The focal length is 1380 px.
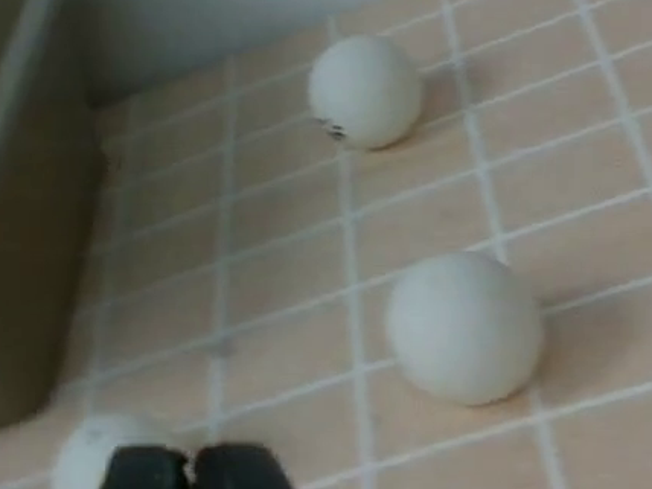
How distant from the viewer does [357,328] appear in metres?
0.43

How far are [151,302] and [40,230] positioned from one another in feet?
0.15

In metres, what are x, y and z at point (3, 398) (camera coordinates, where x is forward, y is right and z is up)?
(0.451, -0.106, -0.051)

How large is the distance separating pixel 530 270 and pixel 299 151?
0.449 feet

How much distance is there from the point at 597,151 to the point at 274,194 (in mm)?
120

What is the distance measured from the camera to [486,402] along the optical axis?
0.37m

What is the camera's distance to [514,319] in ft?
1.18

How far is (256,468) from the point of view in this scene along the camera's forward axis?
0.362ft

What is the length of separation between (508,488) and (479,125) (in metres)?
0.17

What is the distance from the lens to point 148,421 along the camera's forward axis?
1.252ft

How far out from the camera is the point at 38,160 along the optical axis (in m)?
0.48

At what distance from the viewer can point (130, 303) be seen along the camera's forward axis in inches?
19.27

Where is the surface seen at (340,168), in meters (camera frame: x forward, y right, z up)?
(0.501, 0.005, 0.027)

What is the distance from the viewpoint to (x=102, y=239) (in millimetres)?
534

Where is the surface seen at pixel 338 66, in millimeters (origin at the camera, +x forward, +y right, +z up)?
(485, 5, 62)

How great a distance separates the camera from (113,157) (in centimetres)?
58.5
